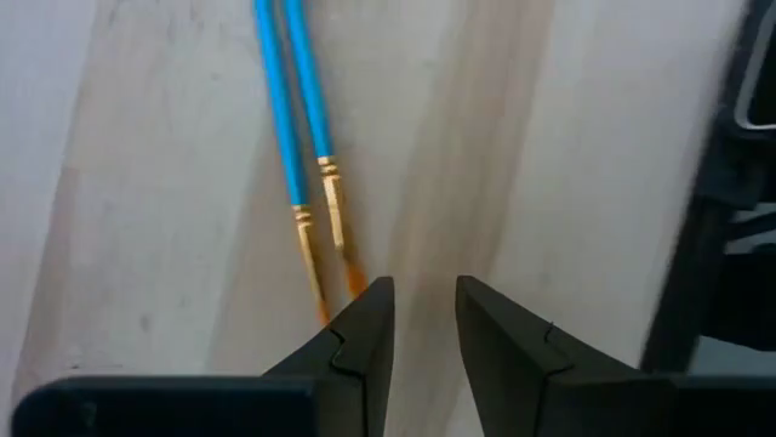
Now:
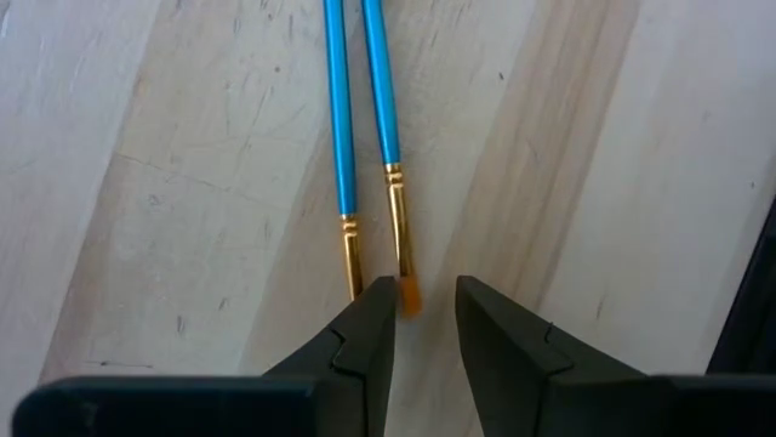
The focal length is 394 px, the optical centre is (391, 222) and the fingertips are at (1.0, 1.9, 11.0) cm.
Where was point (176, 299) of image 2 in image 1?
[138, 301]
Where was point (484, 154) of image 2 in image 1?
[419, 142]
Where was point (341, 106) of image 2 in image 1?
[282, 107]
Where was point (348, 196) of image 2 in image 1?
[299, 187]
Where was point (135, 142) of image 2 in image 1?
[84, 154]
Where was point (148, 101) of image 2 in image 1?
[93, 109]
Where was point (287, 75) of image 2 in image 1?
[225, 81]
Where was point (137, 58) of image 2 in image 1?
[78, 69]
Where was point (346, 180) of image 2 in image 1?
[295, 173]
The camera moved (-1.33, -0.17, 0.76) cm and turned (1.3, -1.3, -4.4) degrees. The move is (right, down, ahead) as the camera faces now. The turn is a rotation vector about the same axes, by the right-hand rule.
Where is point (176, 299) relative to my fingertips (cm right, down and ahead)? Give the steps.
In image 1: (138, 301)
Lens distortion: small
Corrected for the turn = (138, 301) rotated by (-1.3, 1.3, 4.4) degrees = (144, 290)
Disparity in x = 144 − 176 = -32 px
Pixels from centre = 144 − 391 = -247 px
Depth = (focal length × move right − pixels from centre × move ahead) ÷ disparity = (394 × (-1.33) − (-247) × 0.76) ÷ (-32) = (-524.02 − (-187.72)) ÷ (-32) = -336.3 ÷ (-32) = 10.5 cm
Right of the camera = (x − centre x) × depth ÷ focal length = (176 − 391) × 10.5 ÷ 394 = -5.7 cm
Down from the camera = (y − centre y) × depth ÷ focal length = (299 − 222) × 10.5 ÷ 394 = 2.1 cm
From the fingertips = (right, down, depth) − fingertips = (-5.7, 2.1, 10.5) − (1.0, 1.9, 11.0) = (-6.7, 0.2, -0.5) cm
Would closing now pinch that exact spot? no
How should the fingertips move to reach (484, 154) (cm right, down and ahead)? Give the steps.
In image 1: (419, 142)
Lens distortion: small
Corrected for the turn = (419, 142) rotated by (-1.3, 1.3, 4.4) degrees = (434, 154)
Disparity in x = 434 − 484 = -50 px
Pixels from centre = 434 − 391 = 43 px
Depth = (focal length × move right − pixels from centre × move ahead) ÷ disparity = (394 × (-1.33) − 43 × 0.76) ÷ (-50) = (-524.02 − 32.68) ÷ (-50) = -556.7 ÷ (-50) = 11.1 cm
Right of the camera = (x − centre x) × depth ÷ focal length = (484 − 391) × 11.1 ÷ 394 = 2.6 cm
Down from the camera = (y − centre y) × depth ÷ focal length = (154 − 222) × 11.1 ÷ 394 = -1.9 cm
From the fingertips = (right, down, depth) − fingertips = (2.6, -1.9, 11.1) − (1.0, 1.9, 11.0) = (1.6, -3.8, 0.1) cm
Would closing now pinch that exact spot? no
